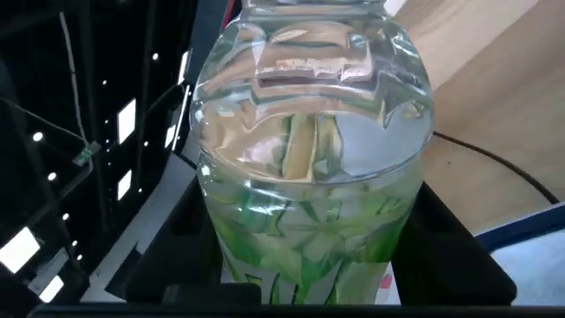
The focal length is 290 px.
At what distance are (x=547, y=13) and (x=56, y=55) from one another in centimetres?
323.9

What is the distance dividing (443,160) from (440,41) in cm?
18.3

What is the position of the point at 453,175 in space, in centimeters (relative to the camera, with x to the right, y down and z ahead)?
(21.8, 1.9, 35.9)

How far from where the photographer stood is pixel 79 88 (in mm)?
2844

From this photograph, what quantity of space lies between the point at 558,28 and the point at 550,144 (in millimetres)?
157

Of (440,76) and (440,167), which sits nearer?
(440,167)

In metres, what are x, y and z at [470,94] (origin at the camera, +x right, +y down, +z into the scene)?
(0.272, -0.092, 0.406)

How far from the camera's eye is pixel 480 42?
0.414m

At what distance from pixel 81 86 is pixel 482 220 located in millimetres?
3428

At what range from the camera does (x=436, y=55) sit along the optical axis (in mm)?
445

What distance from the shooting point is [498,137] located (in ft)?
1.066

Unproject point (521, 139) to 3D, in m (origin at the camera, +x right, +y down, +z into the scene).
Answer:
(0.252, -0.022, 0.297)

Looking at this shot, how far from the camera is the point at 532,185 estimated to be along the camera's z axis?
263 millimetres

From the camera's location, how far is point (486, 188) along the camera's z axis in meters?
0.303

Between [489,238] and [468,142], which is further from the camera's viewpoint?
[468,142]

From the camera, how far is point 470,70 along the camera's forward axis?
0.436m

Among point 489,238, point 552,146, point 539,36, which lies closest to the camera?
point 489,238

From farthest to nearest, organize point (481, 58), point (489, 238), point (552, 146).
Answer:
1. point (481, 58)
2. point (552, 146)
3. point (489, 238)

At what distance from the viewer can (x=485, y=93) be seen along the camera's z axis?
1.250ft

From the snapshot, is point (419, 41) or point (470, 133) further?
point (419, 41)

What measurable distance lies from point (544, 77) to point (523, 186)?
0.134 m

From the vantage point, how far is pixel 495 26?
395 mm

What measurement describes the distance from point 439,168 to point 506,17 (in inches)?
8.68
